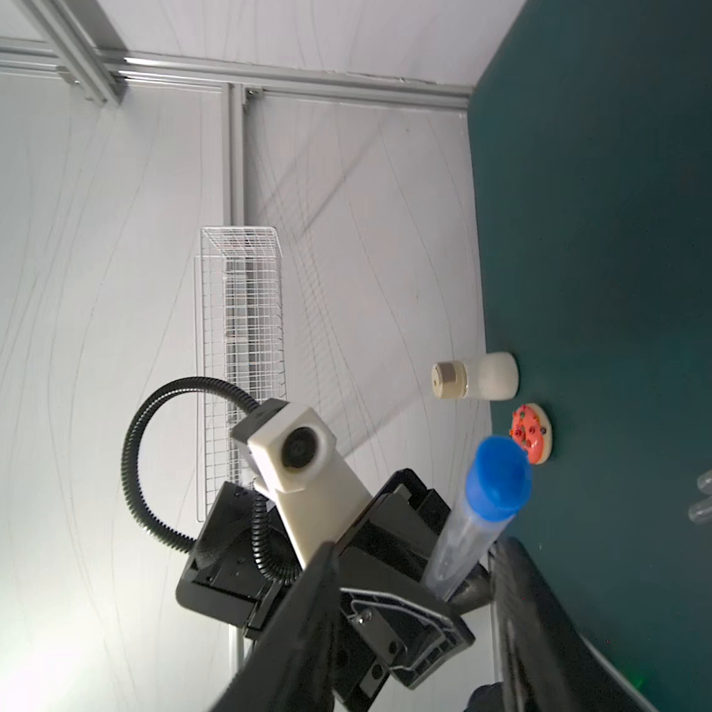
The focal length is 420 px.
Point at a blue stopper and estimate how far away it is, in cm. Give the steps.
Position in the image: (501, 471)
Edges: (486, 520), (515, 442)
Span in the image = √((515 − 486)² + (520 − 442)²) = 83 px
Actual span ≈ 1.8 cm
Distance = focal length × actual span / span in the image = 420 × 1.8 / 83 = 9.1 cm
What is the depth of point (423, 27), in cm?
59.3
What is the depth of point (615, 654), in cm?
41.0
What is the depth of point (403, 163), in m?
0.718
